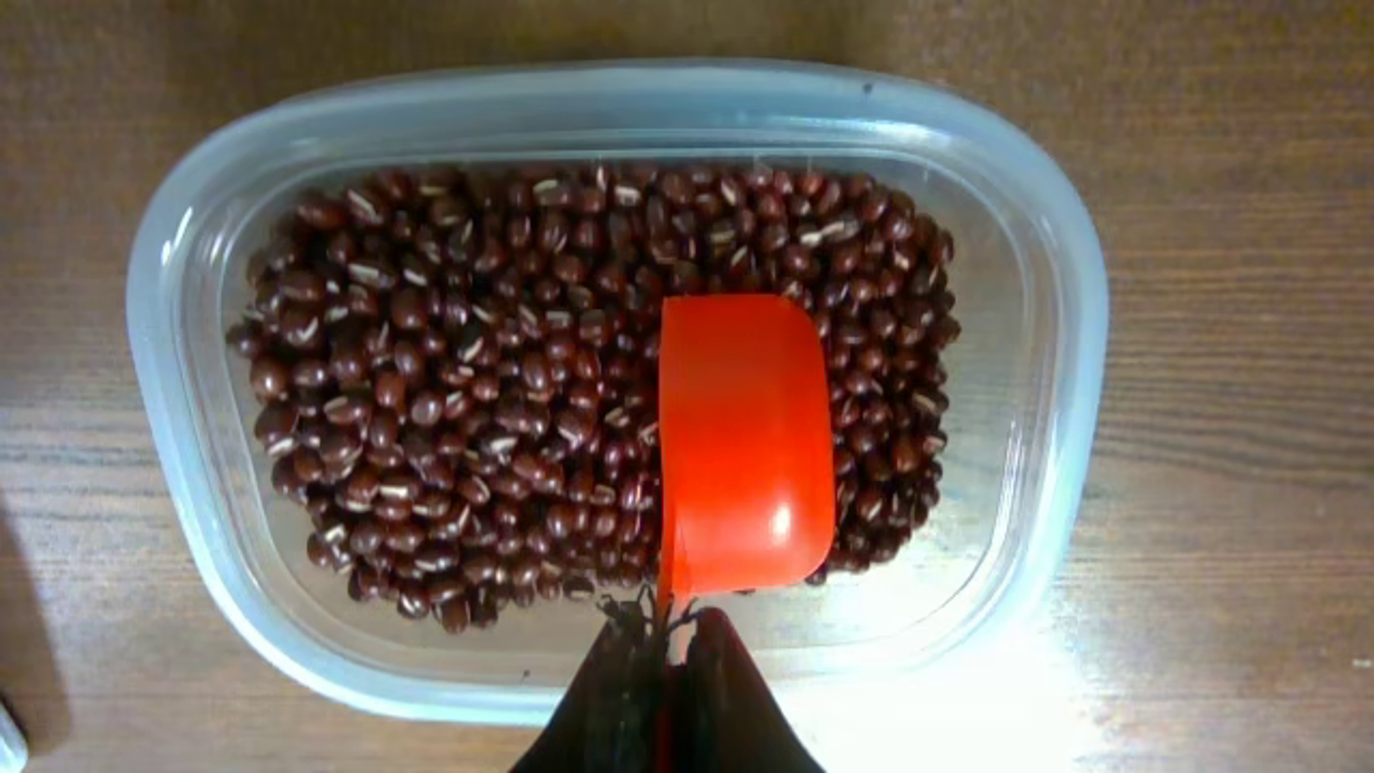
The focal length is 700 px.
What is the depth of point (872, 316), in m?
0.141
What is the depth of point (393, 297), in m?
0.127
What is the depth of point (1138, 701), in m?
0.230
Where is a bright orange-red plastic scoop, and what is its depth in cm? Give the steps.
Location: (741, 361)
Endpoints: (747, 295), (747, 587)
Apparent size = 587 − 295 = 292 px
Actual size ≈ 5.1 cm
Depth = focal length × actual size ÷ apparent size = 700 × 5.1 ÷ 292 = 12.2 cm
